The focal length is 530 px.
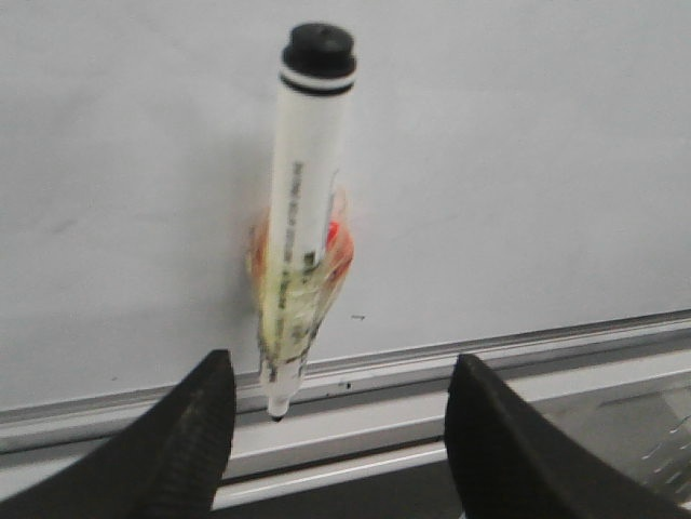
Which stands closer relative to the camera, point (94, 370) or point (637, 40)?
point (637, 40)

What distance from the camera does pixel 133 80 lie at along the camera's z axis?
4.75 inches

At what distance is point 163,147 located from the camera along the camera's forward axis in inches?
5.24

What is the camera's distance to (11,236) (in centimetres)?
13.9

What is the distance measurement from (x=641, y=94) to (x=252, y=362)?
159mm

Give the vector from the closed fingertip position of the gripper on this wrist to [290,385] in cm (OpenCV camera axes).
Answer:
(-1.7, 1.4, 5.3)

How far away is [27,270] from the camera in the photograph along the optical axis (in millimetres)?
147

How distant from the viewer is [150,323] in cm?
17.3

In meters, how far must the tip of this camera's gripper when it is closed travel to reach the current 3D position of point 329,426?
0.143

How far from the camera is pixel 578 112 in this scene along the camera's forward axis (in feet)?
0.527

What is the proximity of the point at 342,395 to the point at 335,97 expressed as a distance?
163 mm

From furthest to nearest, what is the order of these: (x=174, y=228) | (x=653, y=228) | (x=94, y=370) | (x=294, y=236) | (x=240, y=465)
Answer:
1. (x=240, y=465)
2. (x=653, y=228)
3. (x=94, y=370)
4. (x=174, y=228)
5. (x=294, y=236)

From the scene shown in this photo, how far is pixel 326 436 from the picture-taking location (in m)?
0.244

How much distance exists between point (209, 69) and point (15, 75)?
0.131 feet

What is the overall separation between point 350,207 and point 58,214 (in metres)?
0.079

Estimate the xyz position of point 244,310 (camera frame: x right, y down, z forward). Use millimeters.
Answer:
(-34, 25, 180)

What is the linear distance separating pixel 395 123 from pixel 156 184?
6.6cm

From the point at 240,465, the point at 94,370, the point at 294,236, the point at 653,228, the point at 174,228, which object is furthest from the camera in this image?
the point at 240,465

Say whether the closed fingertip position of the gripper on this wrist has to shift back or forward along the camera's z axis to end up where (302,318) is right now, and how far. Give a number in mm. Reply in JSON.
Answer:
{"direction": "forward", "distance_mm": 34}

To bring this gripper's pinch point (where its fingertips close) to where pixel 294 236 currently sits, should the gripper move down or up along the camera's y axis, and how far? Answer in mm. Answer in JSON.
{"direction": "up", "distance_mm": 33}

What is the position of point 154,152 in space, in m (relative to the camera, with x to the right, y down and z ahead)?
(-0.048, -0.021, 0.134)

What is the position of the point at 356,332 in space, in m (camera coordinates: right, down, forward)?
(0.004, 0.037, 0.205)

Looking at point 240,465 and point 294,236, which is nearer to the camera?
point 294,236

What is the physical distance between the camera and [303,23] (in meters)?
0.122

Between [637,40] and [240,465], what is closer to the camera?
[637,40]

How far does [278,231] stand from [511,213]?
3.54 inches

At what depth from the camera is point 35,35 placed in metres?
0.110
